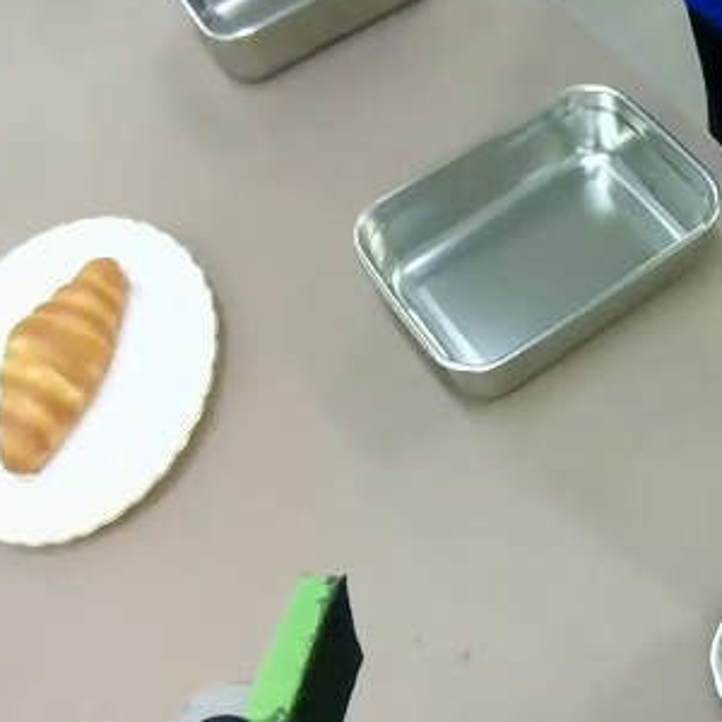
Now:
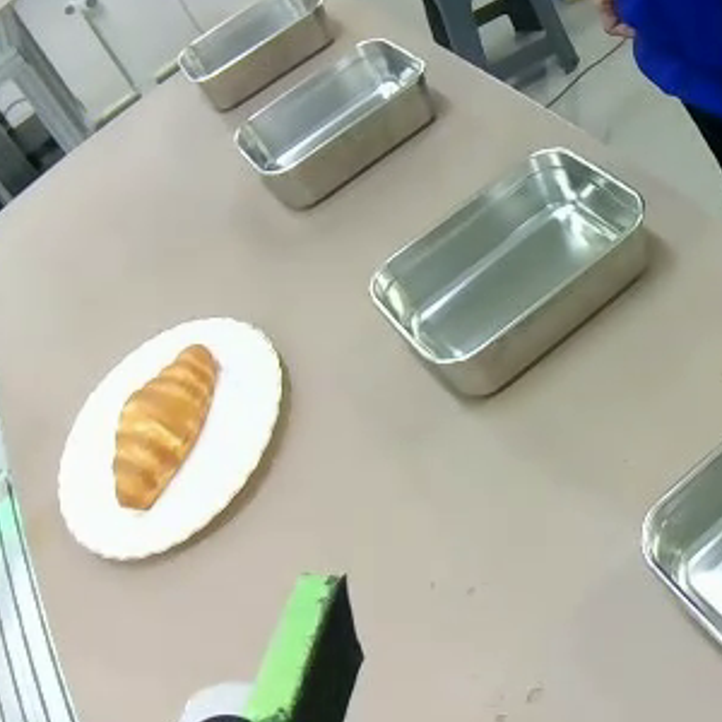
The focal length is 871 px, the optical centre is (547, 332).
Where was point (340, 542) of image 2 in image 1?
[295, 564]
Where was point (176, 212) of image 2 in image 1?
[83, 56]
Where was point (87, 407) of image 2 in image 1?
out of view
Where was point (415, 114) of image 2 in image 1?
out of view
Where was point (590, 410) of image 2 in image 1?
[621, 439]
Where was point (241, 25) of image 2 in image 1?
out of view
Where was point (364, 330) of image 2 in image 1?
[326, 271]
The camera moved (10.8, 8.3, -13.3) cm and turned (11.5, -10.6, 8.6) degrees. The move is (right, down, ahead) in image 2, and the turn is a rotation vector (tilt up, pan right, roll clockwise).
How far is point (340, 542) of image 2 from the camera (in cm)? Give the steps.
Same point in image 1: (295, 564)
Lens distortion: too large to triangulate
Estimated depth ≈ 54.9 cm
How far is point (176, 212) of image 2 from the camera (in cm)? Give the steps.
Same point in image 1: (83, 56)
Lens distortion: too large to triangulate
Estimated depth ≈ 85.4 cm
